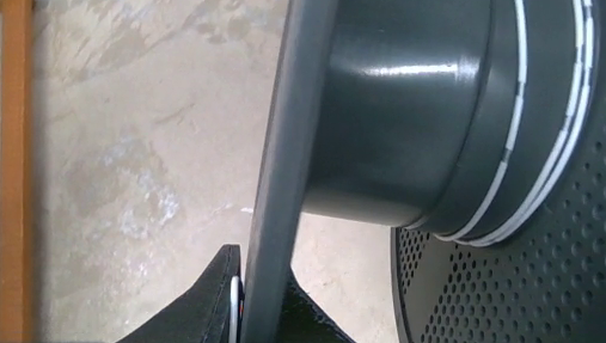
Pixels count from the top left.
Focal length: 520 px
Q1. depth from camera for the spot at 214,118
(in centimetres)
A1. About 37.1 centimetres from the camera.

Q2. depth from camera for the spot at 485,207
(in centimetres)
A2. Roughly 12.7 centimetres from the viewpoint.

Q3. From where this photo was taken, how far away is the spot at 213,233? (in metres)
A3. 0.357 metres, roughly.

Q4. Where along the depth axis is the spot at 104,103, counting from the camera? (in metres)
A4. Close to 0.382 metres.

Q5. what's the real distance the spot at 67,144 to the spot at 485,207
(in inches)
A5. ~13.3 inches

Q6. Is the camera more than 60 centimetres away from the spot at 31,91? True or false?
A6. false

